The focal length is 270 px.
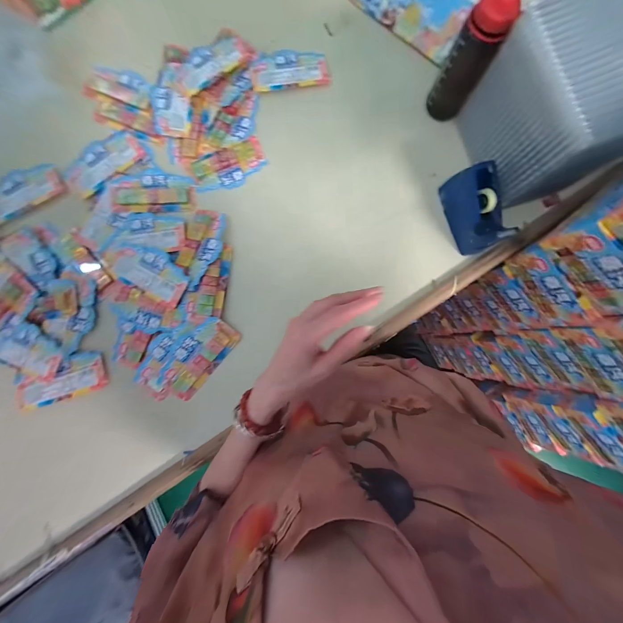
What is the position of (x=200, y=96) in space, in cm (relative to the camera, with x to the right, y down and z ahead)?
(-20.8, -40.3, 50.1)

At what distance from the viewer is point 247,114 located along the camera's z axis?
1.670ft

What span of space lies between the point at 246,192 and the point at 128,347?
1.151ft

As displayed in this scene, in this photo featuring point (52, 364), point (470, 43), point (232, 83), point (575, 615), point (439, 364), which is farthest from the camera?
point (439, 364)

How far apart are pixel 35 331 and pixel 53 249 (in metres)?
0.149

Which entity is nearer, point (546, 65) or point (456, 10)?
point (546, 65)

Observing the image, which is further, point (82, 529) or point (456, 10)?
point (456, 10)

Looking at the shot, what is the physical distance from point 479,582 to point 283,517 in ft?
0.378

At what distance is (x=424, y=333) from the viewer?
3.395 feet

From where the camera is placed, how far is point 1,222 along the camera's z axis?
1.488 ft

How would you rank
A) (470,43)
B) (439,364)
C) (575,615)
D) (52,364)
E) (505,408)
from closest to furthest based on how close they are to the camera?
(575,615) < (470,43) < (52,364) < (505,408) < (439,364)

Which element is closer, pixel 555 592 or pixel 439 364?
pixel 555 592

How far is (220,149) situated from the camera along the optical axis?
19.91 inches

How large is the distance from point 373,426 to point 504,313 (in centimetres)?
52.8

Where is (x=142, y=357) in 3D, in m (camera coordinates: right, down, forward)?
(-0.295, 0.080, 0.466)

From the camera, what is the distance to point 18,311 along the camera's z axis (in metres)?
0.464

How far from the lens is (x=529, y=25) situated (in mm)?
344

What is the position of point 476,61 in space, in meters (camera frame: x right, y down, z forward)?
(0.255, -0.387, 0.414)

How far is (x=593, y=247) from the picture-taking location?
37.2 centimetres

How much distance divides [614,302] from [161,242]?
0.735 meters

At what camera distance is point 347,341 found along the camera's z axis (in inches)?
10.17

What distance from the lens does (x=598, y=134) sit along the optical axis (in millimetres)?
392

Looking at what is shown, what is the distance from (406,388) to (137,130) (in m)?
0.640
